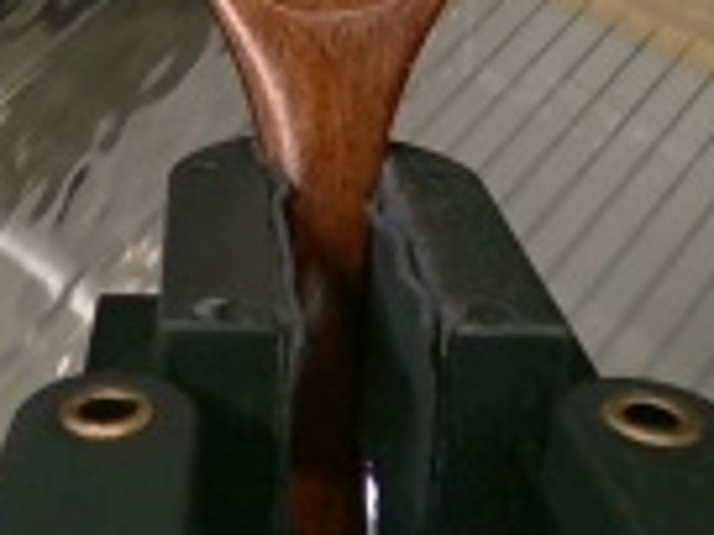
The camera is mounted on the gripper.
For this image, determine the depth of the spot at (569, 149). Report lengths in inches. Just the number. 11.9
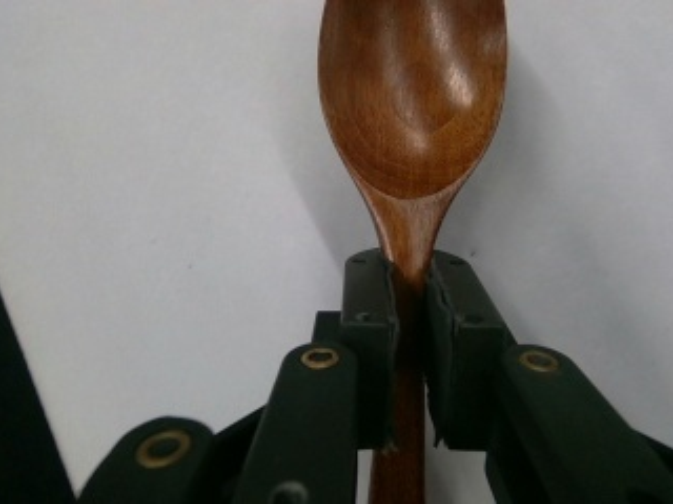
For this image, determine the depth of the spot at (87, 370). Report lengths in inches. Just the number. 5.0
